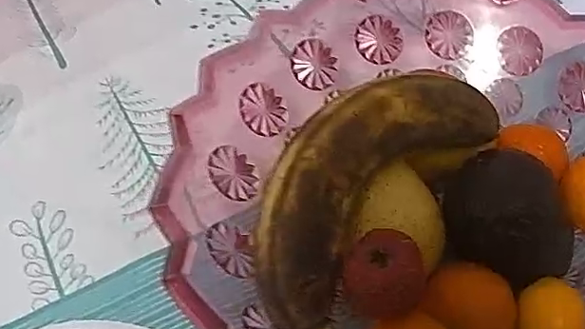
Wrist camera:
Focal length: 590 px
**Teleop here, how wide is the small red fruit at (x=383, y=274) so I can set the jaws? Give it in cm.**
3.2 cm

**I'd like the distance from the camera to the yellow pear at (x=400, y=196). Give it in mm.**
226 mm

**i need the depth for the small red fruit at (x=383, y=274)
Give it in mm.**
200 mm

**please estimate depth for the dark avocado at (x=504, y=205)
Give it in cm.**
22.2 cm

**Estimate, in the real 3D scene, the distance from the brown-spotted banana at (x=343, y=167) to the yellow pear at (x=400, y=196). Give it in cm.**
3.5 cm

